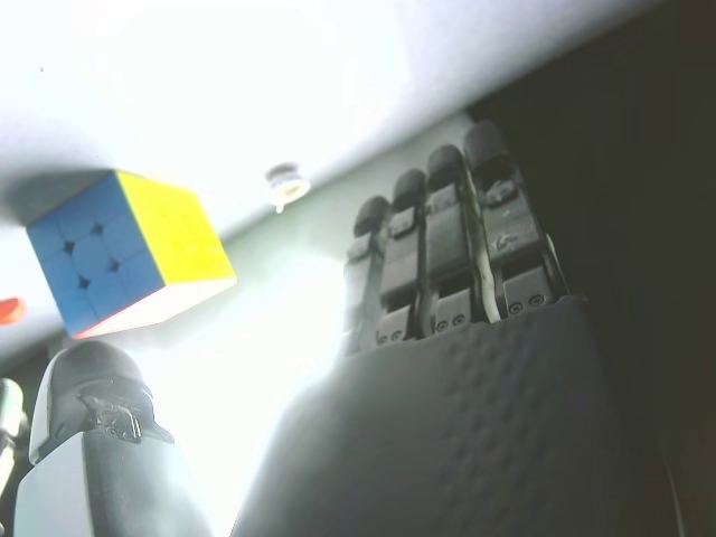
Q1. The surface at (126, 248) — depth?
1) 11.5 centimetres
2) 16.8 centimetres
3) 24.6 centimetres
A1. 3

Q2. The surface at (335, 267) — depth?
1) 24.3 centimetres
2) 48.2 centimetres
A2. 2

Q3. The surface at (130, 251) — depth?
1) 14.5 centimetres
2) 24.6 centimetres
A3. 2

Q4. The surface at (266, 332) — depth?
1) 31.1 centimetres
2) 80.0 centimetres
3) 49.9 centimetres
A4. 3

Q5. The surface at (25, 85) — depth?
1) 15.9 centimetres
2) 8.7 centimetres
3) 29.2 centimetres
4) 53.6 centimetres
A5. 1

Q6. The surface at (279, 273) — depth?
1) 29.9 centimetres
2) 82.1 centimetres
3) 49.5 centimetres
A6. 3

